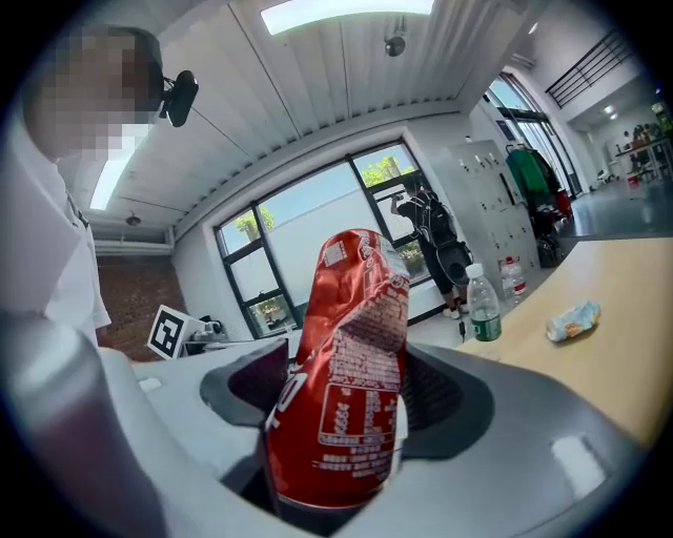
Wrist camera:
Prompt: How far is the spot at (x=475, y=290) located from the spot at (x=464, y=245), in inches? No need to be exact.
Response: Approx. 58 inches

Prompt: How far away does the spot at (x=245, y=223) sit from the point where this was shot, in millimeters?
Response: Approx. 2325 millimeters

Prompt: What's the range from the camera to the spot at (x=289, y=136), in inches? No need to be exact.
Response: Approx. 64 inches

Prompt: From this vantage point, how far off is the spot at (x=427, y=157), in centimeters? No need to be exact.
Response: Approx. 169 centimeters

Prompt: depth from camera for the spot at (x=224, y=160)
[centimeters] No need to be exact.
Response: Approx. 149 centimeters

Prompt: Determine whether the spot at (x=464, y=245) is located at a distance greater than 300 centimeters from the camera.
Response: No

